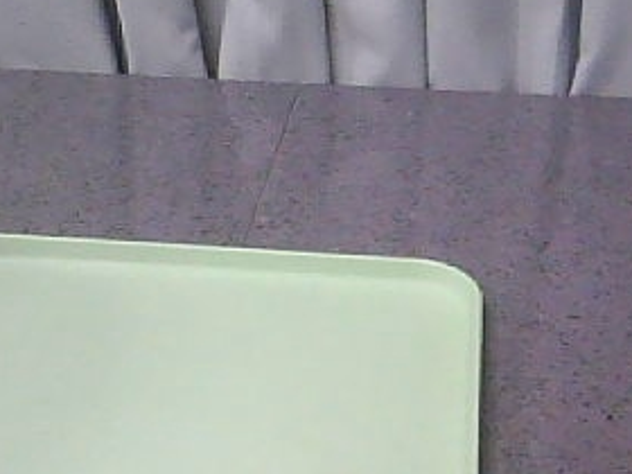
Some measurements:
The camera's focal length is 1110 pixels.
Report the depth value at the spot at pixel [68, 328]. Use millimeters. No need to be exact. Spell it out.
five hundred thirty-five millimetres
Depth to the spot at pixel [477, 217], please. Use millimeters. No need to be exact. Spell it out.
six hundred thirty-five millimetres
How far from the camera would you say the spot at pixel [25, 48] is in millimeters? No need to be exact. Spell it out.
eight hundred twenty-six millimetres
Estimate the camera's range to the spot at pixel [439, 104]. Use millimeters. No need to be exact. Spell it out.
seven hundred seventy-one millimetres
From this vantage point, how far off is the spot at pixel [608, 231] in millimeters? No need to be exact. Spell it out.
six hundred seventeen millimetres
